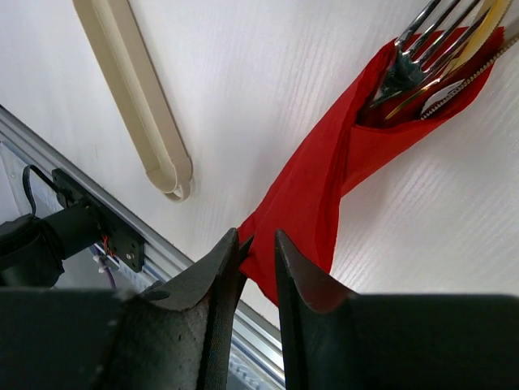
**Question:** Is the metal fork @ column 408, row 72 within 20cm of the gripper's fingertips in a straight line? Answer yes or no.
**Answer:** Yes.

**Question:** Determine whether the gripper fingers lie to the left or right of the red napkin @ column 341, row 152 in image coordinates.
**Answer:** Left.

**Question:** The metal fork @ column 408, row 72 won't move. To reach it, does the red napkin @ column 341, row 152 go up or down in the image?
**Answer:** Up.

